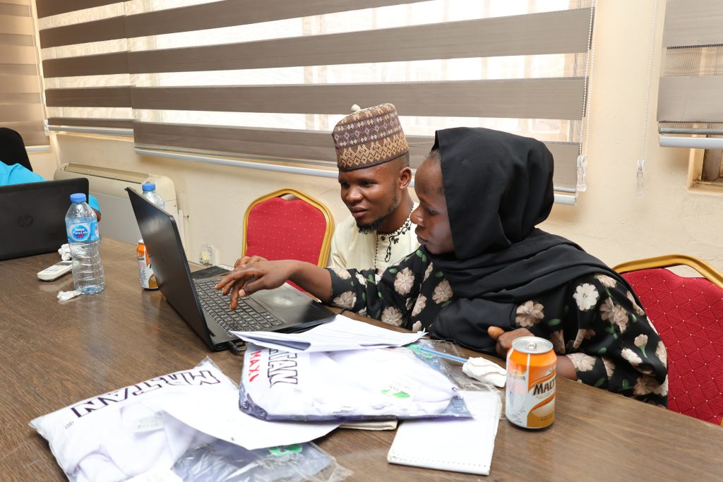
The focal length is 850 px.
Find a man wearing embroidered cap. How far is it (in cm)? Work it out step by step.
Position in the image: (372, 190)
Edge pixels: (372, 108), (377, 271)
Size in the image = √((377 - 372)² + (271 - 108)²) = 163 px
Actual size ≈ 36.9 cm
Distance from the camera = focal length × actual size / size in the image = 850 × 36.9 / 163 = 192.4 cm
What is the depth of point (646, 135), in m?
1.916
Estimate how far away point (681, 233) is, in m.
1.907
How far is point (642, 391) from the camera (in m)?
1.314
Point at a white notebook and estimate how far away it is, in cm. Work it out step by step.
Position in the image: (452, 438)
Edge pixels: (387, 459), (498, 422)
Size in the image = √((498 - 387)² + (459 - 422)²) = 117 px
Actual size ≈ 15.2 cm
Distance from the camera = focal length × actual size / size in the image = 850 × 15.2 / 117 = 110.4 cm
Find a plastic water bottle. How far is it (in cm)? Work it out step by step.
Position in the image: (85, 245)
Edge pixels: (77, 193), (91, 293)
Size in the image = √((91 - 77)² + (293 - 193)²) = 101 px
Actual size ≈ 20.9 cm
Distance from the camera = focal length × actual size / size in the image = 850 × 20.9 / 101 = 175.9 cm
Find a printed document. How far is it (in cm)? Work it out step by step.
Position in the image: (331, 337)
Edge pixels: (233, 333), (425, 333)
Size in the image = 425 - 233 = 192 px
Actual size ≈ 29.1 cm
Distance from the camera = focal length × actual size / size in the image = 850 × 29.1 / 192 = 128.8 cm
